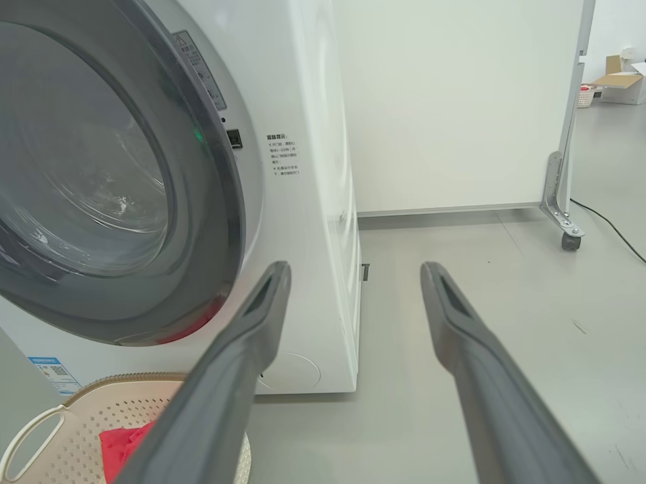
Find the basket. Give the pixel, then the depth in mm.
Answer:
[112,411], 485 mm

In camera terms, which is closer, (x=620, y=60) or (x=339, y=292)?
(x=339, y=292)

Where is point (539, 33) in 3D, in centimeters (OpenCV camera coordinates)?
(48.6, -47.1, 74.3)

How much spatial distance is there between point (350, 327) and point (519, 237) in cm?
63.4

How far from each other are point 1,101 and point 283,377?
48.7 centimetres

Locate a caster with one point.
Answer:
[570,238]

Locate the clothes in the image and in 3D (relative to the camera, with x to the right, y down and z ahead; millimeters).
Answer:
(119,445), at (-264, 263, 420)

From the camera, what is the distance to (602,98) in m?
2.357

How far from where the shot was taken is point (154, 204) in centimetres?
42.4

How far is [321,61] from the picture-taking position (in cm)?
40.3

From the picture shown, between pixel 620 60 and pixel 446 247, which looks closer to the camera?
pixel 446 247

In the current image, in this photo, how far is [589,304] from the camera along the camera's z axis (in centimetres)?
62.1

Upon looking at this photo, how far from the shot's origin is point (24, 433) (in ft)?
1.297

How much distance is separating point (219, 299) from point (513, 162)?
2.720ft

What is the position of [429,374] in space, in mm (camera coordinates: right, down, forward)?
(182, 226, 547)

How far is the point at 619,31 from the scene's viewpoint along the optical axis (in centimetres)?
232.4

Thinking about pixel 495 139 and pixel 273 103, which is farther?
pixel 495 139

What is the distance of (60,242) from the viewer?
450 mm

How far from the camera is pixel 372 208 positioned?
38.29 inches

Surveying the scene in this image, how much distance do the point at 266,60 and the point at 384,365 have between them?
0.493 m
